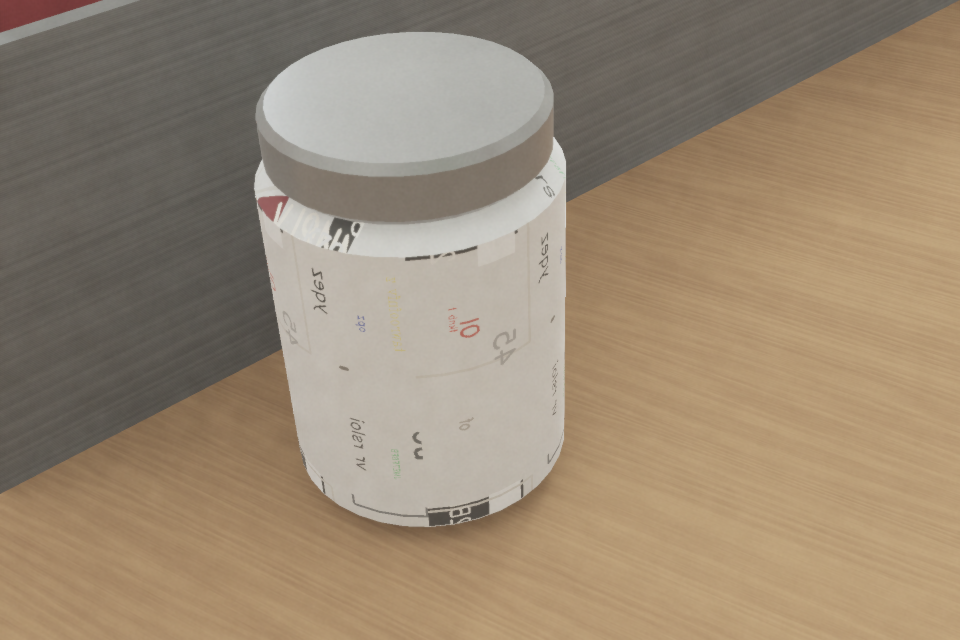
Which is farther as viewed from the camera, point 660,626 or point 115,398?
point 115,398

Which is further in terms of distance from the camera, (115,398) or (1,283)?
(115,398)

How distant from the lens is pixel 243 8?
0.313 meters

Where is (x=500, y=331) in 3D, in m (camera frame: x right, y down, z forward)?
(0.005, 0.003, 0.277)

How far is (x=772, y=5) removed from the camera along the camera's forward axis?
0.467 meters

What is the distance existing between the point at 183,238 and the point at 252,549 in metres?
0.087

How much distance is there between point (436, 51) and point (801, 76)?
259 millimetres

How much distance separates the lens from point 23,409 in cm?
32.4

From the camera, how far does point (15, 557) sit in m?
0.313

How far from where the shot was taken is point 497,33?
0.377 m

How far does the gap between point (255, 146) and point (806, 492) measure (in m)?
0.175

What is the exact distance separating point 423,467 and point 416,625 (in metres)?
0.038

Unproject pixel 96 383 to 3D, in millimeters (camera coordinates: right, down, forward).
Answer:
(-106, 18, 336)

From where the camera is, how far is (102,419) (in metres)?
0.343

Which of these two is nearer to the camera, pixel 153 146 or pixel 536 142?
pixel 536 142

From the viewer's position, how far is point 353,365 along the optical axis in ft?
0.916

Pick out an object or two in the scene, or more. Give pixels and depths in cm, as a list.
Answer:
- jar (418, 271): 26.0 cm

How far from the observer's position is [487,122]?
0.261 metres
